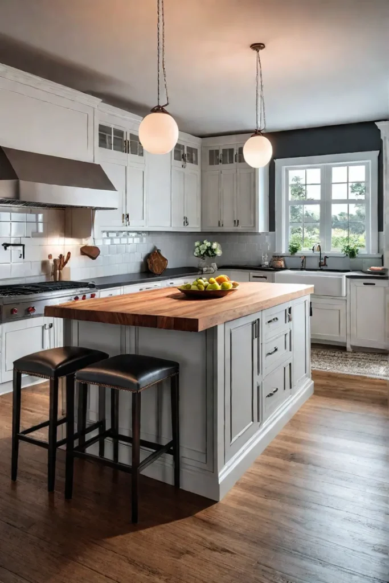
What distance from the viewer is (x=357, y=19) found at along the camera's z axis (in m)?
3.26

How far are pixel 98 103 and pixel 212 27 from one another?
1891mm

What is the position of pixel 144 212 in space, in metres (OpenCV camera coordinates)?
(-0.60, -0.97, 5.76)

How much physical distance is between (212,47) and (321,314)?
3344 millimetres

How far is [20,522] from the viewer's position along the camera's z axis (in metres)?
2.17

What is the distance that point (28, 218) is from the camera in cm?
462

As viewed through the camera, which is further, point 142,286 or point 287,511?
point 142,286

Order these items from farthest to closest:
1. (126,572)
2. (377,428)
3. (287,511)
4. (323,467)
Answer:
(377,428)
(323,467)
(287,511)
(126,572)

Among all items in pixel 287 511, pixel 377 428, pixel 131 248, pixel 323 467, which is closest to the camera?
pixel 287 511

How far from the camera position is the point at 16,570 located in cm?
184

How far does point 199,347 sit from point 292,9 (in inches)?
92.2

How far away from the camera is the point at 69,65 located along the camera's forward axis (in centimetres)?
408

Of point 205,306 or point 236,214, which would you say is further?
point 236,214

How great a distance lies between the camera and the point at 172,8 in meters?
3.10

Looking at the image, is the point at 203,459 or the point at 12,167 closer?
the point at 203,459

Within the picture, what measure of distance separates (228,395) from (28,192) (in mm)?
2444

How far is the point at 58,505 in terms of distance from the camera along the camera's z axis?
2330 mm

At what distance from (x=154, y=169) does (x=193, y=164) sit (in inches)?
40.4

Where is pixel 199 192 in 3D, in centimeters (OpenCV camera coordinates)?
(7, -145, 687)

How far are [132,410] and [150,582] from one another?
0.68 metres

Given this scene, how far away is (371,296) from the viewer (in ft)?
18.0

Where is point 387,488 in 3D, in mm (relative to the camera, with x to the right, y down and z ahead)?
(1016, 1038, 2482)

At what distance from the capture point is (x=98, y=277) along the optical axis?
5566 millimetres
